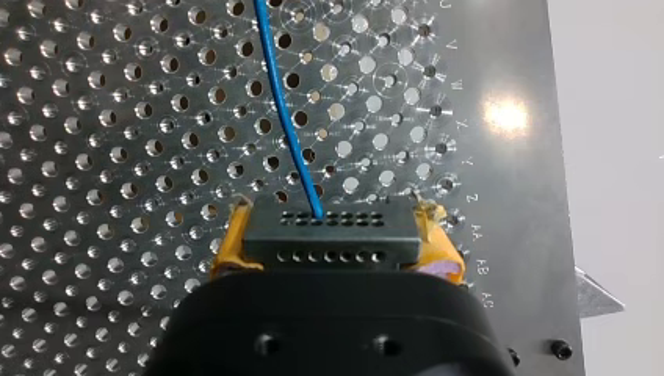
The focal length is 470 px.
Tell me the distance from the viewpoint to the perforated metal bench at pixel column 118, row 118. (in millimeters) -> roughly 256 mm
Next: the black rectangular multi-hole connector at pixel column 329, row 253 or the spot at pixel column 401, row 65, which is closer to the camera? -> the black rectangular multi-hole connector at pixel column 329, row 253
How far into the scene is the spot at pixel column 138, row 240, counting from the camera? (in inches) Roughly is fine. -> roughly 11 in
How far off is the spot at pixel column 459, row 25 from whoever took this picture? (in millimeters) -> roughly 249 mm
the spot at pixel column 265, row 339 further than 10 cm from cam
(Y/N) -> N
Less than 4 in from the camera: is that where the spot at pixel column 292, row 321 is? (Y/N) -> Y
